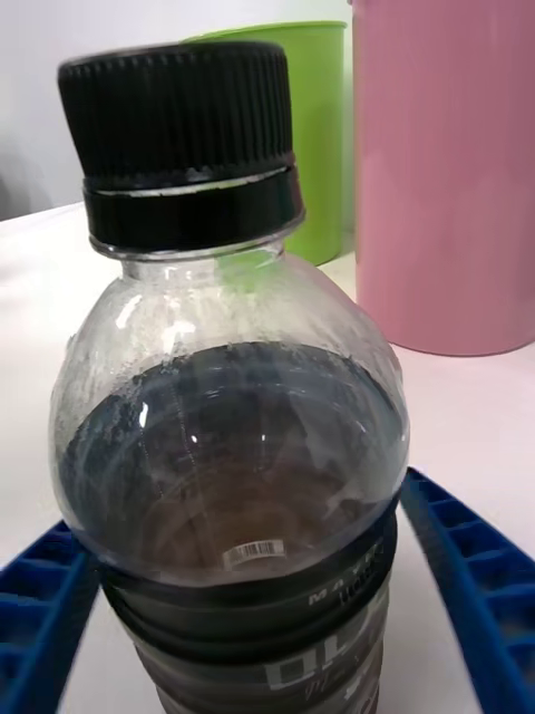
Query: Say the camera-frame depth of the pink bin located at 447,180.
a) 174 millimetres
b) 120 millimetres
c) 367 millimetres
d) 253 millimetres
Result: d
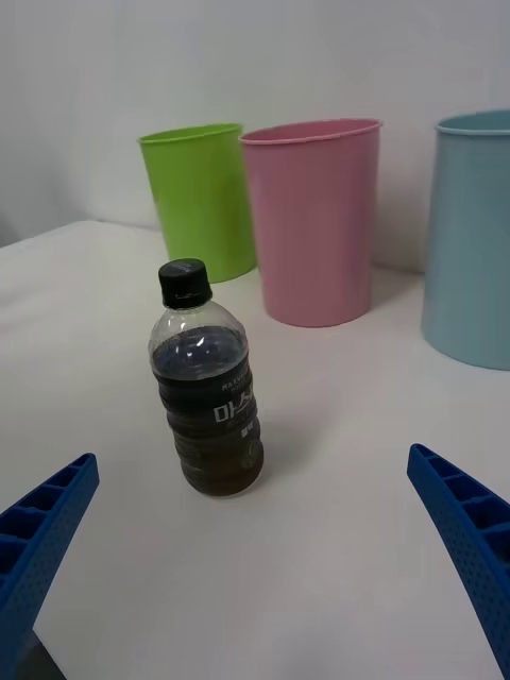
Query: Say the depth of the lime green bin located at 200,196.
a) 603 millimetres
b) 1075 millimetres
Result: a
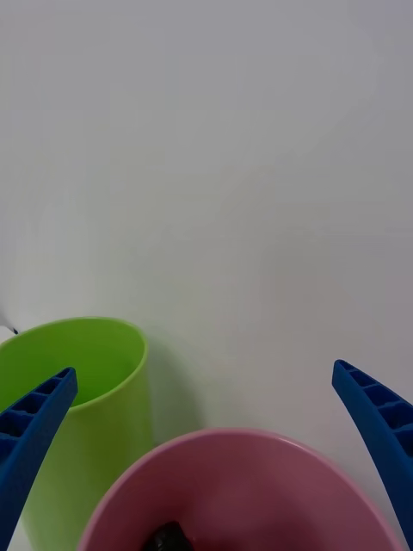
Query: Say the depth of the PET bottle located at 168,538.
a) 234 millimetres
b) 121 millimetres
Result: a
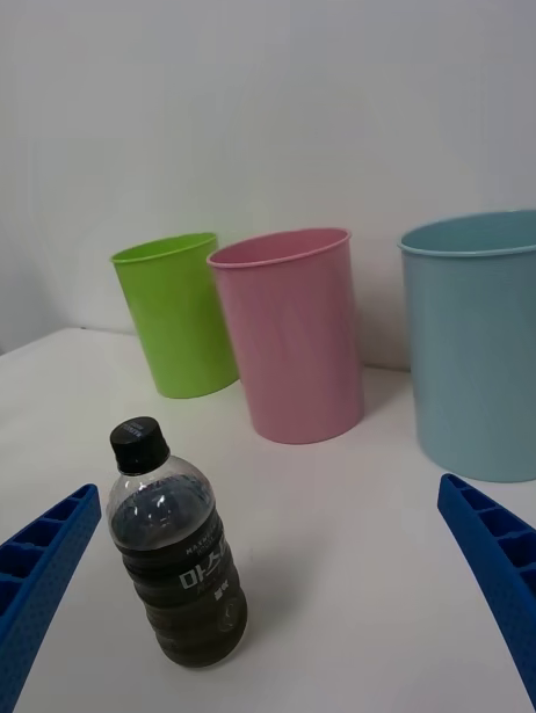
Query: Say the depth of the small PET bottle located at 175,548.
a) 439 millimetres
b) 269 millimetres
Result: b
